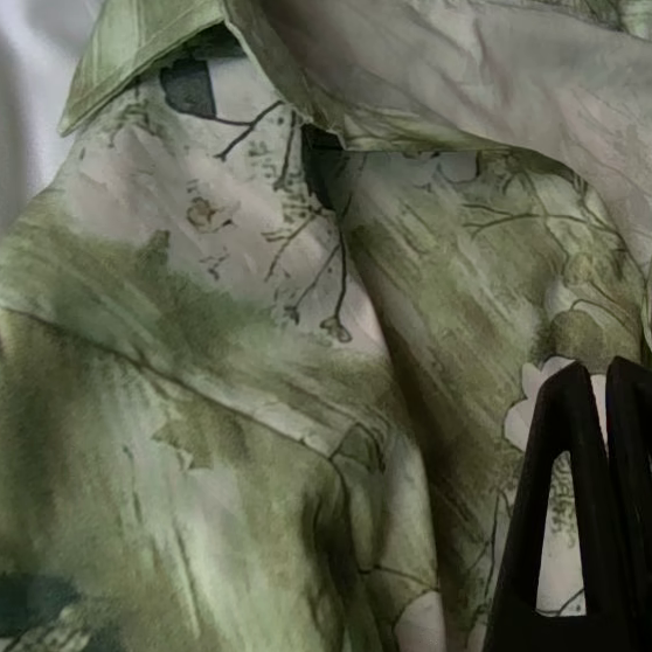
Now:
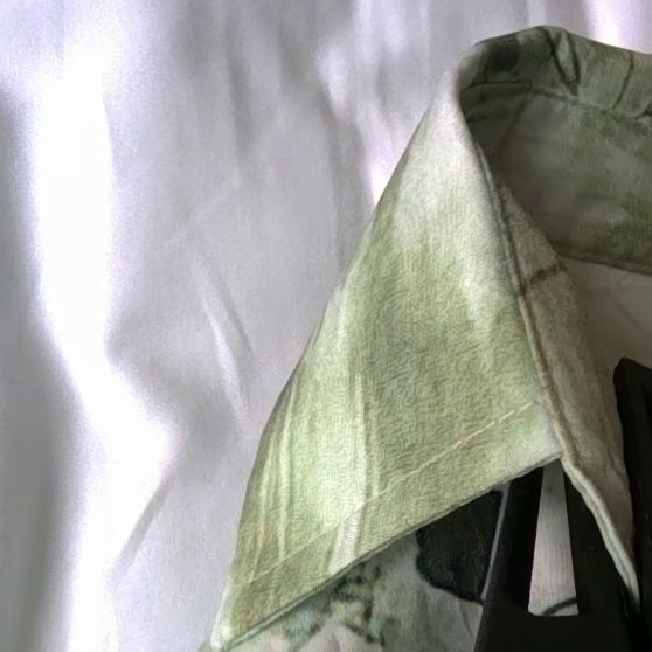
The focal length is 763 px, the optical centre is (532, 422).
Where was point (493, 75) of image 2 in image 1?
out of view
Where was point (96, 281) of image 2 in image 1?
out of view
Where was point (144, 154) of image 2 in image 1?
out of view
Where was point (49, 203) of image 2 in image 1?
out of view
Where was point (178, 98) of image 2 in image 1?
out of view
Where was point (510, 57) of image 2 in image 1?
out of view
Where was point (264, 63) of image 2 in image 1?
out of view
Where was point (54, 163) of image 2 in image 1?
out of view
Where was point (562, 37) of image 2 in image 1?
out of view
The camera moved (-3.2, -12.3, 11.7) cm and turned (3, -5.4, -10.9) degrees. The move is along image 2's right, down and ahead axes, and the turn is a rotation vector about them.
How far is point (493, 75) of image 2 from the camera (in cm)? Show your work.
Same point in image 1: out of view, so can't triangulate
Depth ~ 15.9 cm
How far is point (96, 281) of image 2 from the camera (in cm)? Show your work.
Same point in image 1: out of view, so can't triangulate
Depth ~ 13.2 cm
